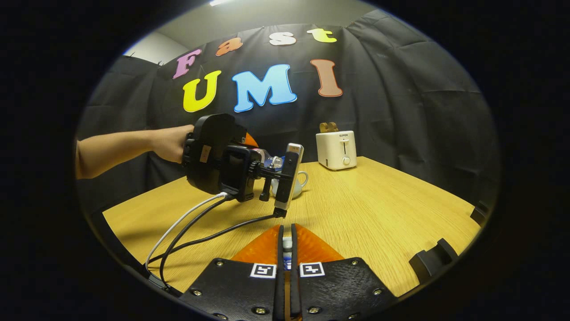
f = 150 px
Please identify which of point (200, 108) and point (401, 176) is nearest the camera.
point (401, 176)

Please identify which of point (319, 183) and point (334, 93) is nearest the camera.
point (319, 183)

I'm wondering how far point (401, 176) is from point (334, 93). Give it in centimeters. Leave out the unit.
57.2

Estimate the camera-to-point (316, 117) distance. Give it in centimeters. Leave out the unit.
67.0

